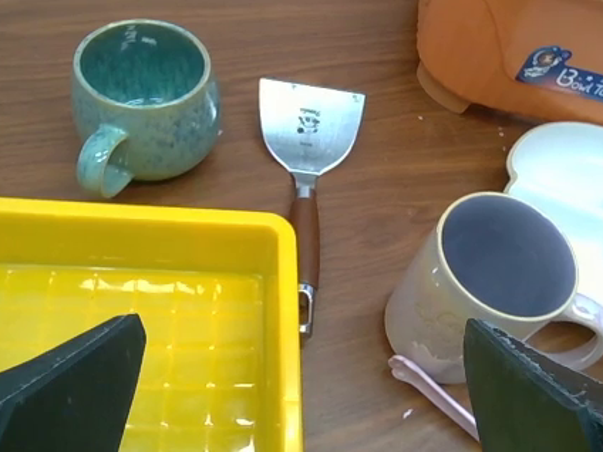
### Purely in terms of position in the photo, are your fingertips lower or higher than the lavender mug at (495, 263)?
lower

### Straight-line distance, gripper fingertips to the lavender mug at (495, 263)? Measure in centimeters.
25.4 cm

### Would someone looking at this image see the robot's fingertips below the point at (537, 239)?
yes

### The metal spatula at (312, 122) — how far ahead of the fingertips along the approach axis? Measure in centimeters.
30.8 cm

